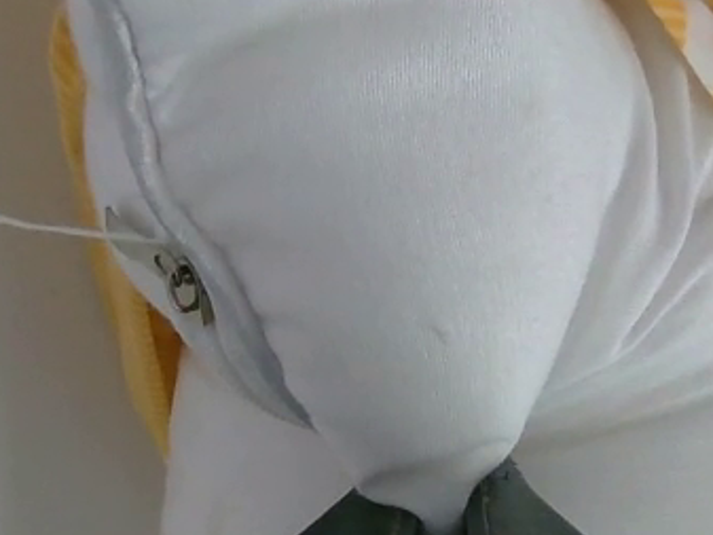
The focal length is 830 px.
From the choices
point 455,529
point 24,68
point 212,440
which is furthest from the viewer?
point 24,68

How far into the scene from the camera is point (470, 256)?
113mm

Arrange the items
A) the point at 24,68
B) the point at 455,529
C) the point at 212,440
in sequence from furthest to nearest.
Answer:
the point at 24,68 > the point at 212,440 > the point at 455,529

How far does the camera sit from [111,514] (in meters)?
0.266

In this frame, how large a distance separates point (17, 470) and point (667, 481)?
0.589 ft

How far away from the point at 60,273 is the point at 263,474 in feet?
0.398

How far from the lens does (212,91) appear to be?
11.6 cm

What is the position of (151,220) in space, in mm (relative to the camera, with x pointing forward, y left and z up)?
(123, 29, 6)

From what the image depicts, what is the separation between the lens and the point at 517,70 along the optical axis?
0.121 m

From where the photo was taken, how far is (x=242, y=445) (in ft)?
0.458

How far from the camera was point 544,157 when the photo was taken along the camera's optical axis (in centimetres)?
12.1

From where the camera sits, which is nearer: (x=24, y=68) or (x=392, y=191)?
(x=392, y=191)

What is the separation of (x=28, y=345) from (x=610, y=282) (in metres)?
0.161

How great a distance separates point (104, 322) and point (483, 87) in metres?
0.162

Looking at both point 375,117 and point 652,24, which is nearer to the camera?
point 375,117

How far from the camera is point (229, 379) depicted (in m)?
0.125

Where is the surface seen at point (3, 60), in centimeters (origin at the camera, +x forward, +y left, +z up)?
(21.2, 8.3, 4.9)

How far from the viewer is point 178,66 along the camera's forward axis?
11.6 cm

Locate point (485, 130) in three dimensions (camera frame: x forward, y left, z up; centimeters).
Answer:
(11.8, -1.8, 1.9)

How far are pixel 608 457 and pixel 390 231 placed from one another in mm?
76

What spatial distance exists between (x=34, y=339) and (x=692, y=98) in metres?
0.179

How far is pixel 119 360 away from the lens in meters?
0.252

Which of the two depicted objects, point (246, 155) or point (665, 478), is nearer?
point (246, 155)
